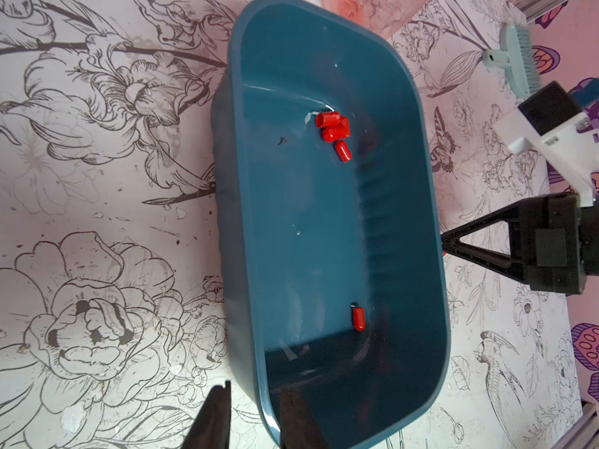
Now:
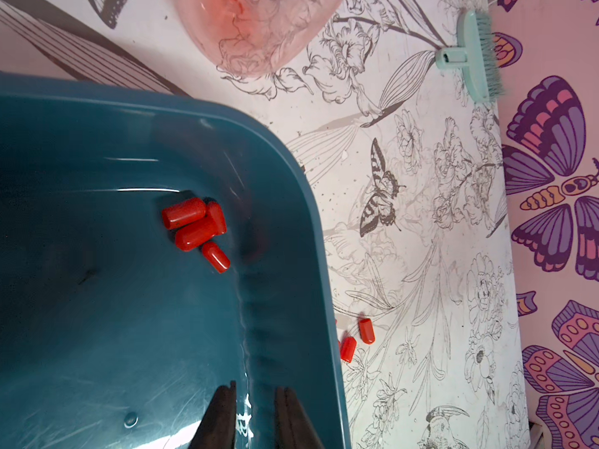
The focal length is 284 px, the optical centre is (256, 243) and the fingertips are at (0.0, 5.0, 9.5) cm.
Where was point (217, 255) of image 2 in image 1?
[344, 150]
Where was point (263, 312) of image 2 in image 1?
[374, 186]
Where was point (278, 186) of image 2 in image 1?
[395, 83]
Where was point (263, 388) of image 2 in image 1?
[373, 240]
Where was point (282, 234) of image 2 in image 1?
[392, 126]
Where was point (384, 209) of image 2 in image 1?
[445, 159]
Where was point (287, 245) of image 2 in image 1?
[400, 130]
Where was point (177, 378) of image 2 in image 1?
[323, 219]
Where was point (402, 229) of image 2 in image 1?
[458, 178]
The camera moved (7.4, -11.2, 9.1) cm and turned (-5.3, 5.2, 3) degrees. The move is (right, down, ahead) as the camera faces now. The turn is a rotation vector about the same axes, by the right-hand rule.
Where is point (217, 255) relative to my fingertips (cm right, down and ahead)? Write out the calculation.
Same point in image 1: (344, 150)
Lens distortion: small
Corrected for the turn = (344, 150) rotated by (5.3, -5.2, -3) degrees = (313, 119)
Disparity in y = 119 − 255 = -136 px
Pixels from centre = 119 − 243 = -124 px
Depth = (focal length × move down − pixels from centre × move ahead) ÷ disparity = (284 × (-11.2) − (-124) × 9.1) ÷ (-136) = (-3180.8 − (-1128.4)) ÷ (-136) = -2052.4 ÷ (-136) = 15.1 cm
Right of the camera = (x − centre x) × depth ÷ focal length = (217 − 256) × 15.1 ÷ 284 = -2.1 cm
Down from the camera = (y − centre y) × depth ÷ focal length = (255 − 243) × 15.1 ÷ 284 = 0.6 cm
Offset = (right, down, depth) − fingertips = (-2.1, 0.6, 15.1) − (0.0, 5.0, 9.5) = (-2.1, -4.4, 5.6) cm
Between the fingers? no
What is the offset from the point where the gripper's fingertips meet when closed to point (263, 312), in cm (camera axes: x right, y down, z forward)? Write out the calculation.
Same point in image 1: (374, 186)
Lens distortion: small
Corrected for the turn = (374, 186) rotated by (5.3, -5.2, -3) degrees = (343, 155)
Disparity in y = 155 − 312 = -157 px
Pixels from centre = 155 − 243 = -88 px
Depth = (focal length × move down − pixels from centre × move ahead) ÷ disparity = (284 × (-11.2) − (-88) × 9.1) ÷ (-157) = (-3180.8 − (-800.8)) ÷ (-157) = -2380 ÷ (-157) = 15.2 cm
Right of the camera ≈ 0.3 cm
Down from the camera ≈ 3.5 cm
Offset = (right, down, depth) − fingertips = (0.3, 3.5, 15.2) − (0.0, 5.0, 9.5) = (0.3, -1.5, 5.7) cm
Between the fingers? no
